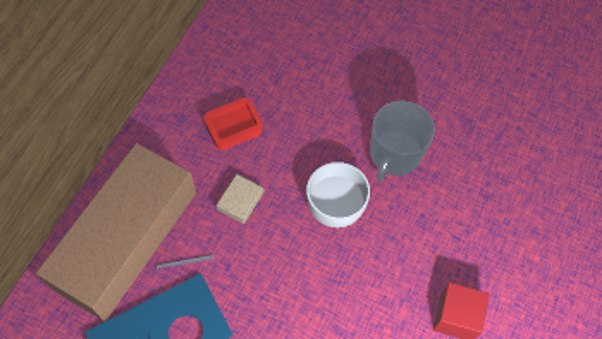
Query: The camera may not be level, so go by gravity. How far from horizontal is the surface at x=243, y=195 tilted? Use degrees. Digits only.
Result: 1
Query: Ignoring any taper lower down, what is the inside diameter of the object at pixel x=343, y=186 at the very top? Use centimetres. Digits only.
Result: 9
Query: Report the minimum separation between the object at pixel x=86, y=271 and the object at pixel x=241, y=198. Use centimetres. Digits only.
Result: 4
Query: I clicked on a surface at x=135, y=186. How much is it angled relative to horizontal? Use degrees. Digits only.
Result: 0
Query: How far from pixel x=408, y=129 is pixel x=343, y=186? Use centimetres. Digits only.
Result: 14
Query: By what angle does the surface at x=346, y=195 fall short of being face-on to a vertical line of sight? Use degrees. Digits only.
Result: 0
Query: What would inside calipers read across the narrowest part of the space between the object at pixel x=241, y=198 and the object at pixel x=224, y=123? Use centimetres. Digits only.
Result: 6
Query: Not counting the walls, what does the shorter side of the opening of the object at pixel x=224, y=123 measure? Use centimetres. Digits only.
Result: 5
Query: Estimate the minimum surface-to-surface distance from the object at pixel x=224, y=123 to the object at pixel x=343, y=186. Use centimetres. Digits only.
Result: 12
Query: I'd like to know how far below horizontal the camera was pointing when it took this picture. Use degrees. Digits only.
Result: 63
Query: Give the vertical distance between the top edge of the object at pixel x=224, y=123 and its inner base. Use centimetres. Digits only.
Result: 1
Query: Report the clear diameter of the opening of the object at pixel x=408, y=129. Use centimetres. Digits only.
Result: 9
